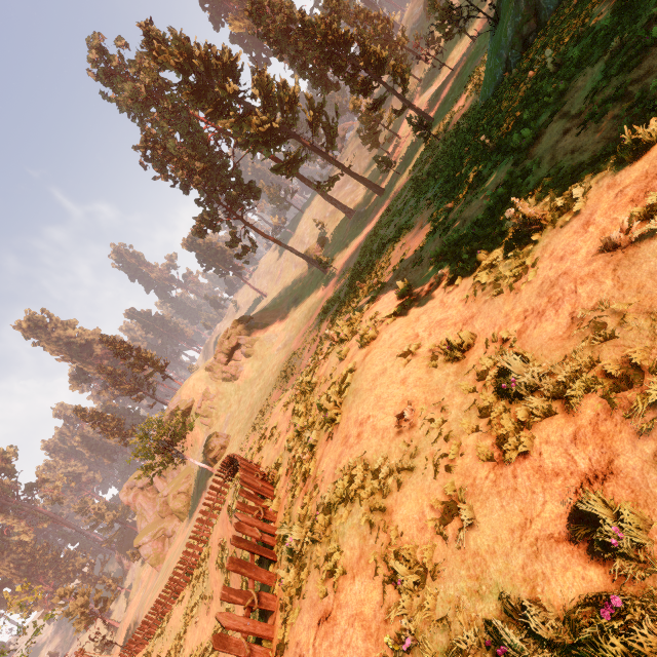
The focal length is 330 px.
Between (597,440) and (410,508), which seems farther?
(410,508)

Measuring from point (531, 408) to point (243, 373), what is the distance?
49.1 m

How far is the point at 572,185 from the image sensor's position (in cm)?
638

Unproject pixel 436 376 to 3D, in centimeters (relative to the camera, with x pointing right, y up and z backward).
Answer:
(218, -96, -662)

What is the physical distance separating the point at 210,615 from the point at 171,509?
3366cm

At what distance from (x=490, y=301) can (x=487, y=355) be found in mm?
1530

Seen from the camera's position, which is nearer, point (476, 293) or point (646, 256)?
point (646, 256)

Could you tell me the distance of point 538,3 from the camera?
15391mm

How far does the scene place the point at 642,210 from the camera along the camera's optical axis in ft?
15.0

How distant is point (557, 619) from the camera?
9.70ft

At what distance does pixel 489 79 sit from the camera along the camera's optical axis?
18.4 metres

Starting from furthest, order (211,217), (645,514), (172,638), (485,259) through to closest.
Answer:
1. (211,217)
2. (172,638)
3. (485,259)
4. (645,514)

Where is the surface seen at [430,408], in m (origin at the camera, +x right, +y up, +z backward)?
(1.89, -1.47, -6.08)

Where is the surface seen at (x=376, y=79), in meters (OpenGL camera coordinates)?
(4.82, 25.13, -33.16)

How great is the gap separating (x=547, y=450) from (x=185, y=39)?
49.3 metres

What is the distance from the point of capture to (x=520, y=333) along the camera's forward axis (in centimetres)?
550

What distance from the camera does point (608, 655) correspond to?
2455 millimetres

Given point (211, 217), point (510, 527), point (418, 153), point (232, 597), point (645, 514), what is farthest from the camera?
point (211, 217)

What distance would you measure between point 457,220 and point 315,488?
34.3 ft

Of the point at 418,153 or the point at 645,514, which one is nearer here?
the point at 645,514

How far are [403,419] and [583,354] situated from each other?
3.13 m

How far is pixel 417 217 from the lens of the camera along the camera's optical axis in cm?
1991

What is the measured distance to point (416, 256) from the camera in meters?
14.4
